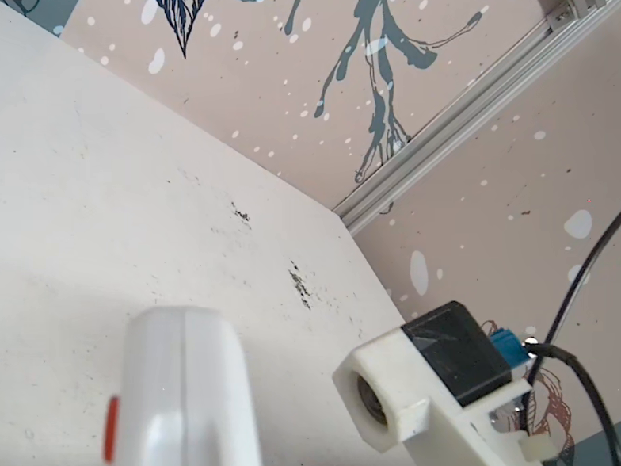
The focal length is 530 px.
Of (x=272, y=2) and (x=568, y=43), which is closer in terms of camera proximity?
(x=272, y=2)

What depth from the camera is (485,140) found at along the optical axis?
885 mm

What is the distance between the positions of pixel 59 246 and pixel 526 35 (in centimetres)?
77.0

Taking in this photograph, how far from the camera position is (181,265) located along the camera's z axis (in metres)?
0.394

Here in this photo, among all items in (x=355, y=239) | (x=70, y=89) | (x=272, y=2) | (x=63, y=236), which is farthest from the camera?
(x=355, y=239)

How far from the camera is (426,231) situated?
89.5cm

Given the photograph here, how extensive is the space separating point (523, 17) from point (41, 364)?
809 mm

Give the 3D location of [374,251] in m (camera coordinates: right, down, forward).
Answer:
(0.092, 0.031, 0.933)

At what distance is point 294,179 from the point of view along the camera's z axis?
2.806ft

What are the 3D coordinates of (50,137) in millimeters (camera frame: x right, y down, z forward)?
(-186, -65, 354)

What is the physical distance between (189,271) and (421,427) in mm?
242

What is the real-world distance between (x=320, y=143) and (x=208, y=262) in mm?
432

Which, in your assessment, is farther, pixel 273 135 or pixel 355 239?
pixel 355 239

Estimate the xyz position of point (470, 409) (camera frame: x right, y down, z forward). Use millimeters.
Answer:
(49, 55, 192)

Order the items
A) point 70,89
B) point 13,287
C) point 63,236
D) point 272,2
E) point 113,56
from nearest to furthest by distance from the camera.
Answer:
point 13,287
point 63,236
point 70,89
point 113,56
point 272,2

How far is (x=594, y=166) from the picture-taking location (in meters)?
0.800

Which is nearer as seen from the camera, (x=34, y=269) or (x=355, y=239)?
(x=34, y=269)

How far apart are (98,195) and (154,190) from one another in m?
0.078

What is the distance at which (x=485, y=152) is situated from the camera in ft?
2.884

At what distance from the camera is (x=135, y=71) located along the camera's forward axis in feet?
1.933

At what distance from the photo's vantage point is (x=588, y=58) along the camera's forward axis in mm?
844

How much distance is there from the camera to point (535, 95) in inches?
34.18

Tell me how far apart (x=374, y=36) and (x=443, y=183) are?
0.841ft
